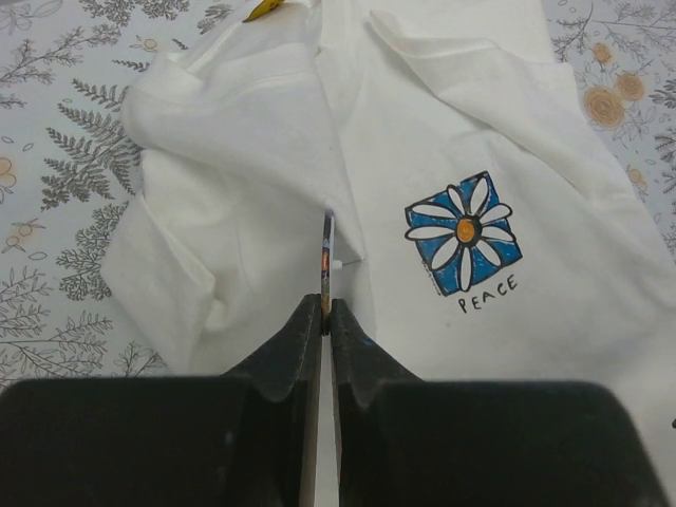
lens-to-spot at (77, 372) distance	23.0 cm
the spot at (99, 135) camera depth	26.2 cm
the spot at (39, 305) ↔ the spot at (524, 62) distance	38.9 cm
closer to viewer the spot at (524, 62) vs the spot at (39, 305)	the spot at (39, 305)
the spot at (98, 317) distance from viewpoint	23.8 cm
